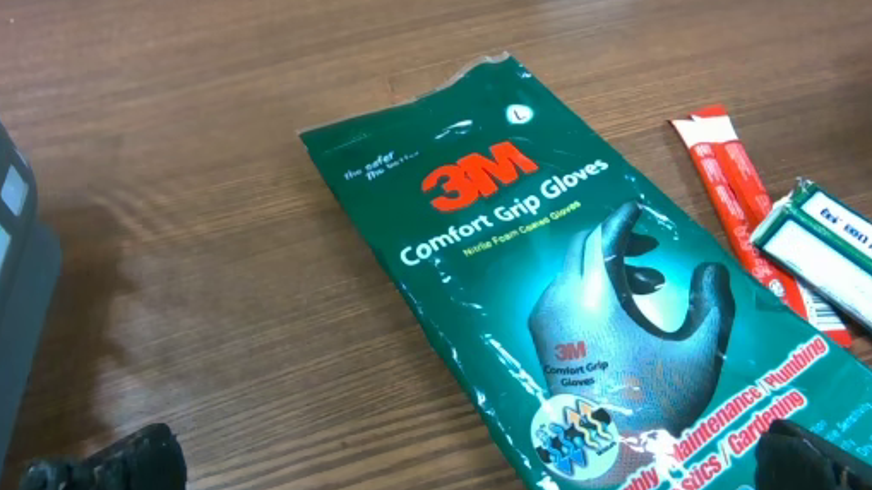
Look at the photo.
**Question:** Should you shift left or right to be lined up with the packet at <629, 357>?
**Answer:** Right.

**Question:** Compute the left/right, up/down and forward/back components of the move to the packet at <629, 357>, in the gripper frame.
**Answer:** 2.4 inches right, 2.3 inches down and 4.2 inches forward.

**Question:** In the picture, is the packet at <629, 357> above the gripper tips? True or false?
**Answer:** True.

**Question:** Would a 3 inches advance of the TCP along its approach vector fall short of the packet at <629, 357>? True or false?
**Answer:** True.

